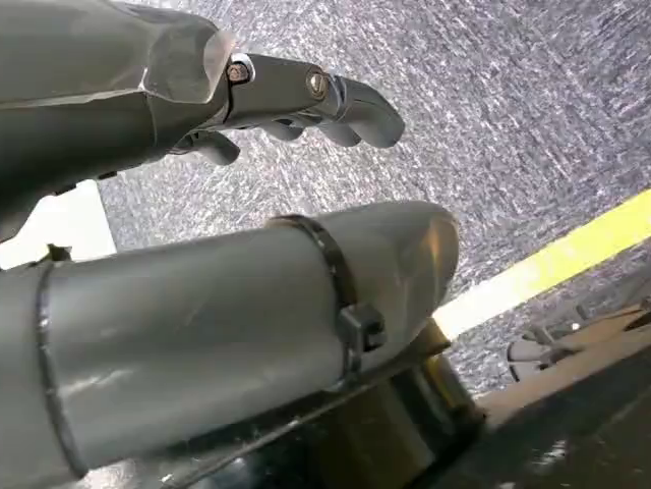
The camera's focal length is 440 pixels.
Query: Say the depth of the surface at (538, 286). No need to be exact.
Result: 53 cm
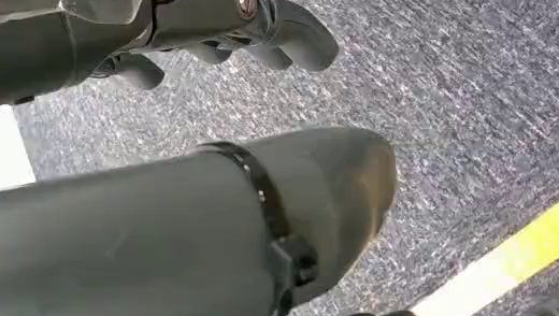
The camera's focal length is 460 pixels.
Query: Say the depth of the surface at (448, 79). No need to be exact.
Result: 57 cm
